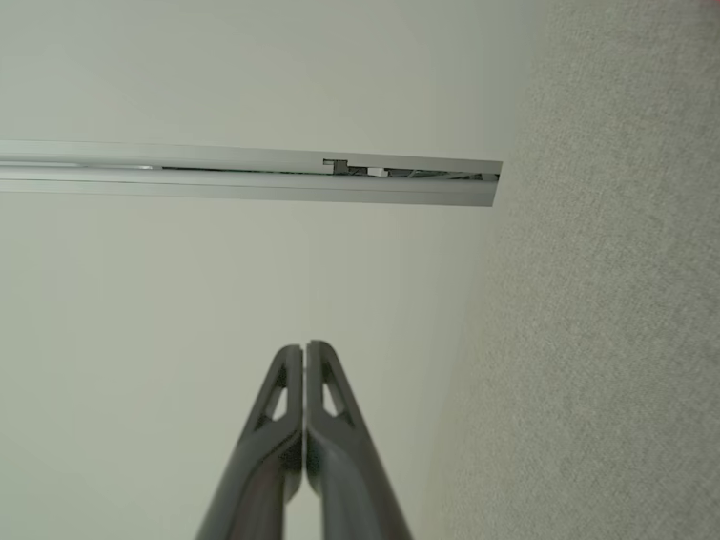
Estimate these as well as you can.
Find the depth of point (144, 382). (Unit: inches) Approximately 22.2 in
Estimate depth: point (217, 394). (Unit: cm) Approximately 58.4 cm
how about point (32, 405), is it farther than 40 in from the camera Nope
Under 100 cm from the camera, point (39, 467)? Yep
